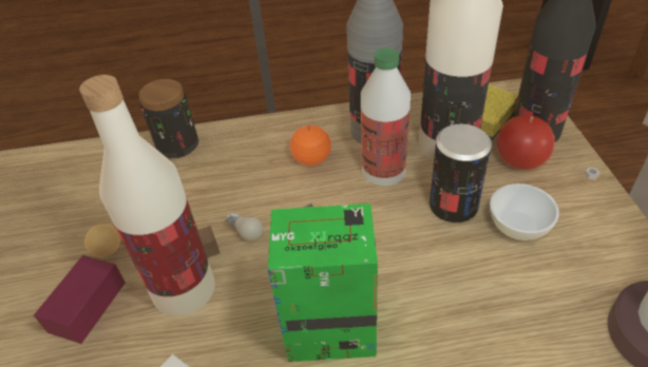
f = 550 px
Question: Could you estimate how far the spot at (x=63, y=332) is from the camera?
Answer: 62.5 centimetres

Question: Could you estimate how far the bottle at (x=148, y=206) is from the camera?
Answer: 52.3 centimetres

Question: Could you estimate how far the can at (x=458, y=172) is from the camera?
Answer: 65.4 centimetres

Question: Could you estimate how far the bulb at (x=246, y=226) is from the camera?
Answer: 70.5 centimetres

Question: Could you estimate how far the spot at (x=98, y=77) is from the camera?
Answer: 47.4 centimetres

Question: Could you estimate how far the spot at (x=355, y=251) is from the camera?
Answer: 48.8 centimetres

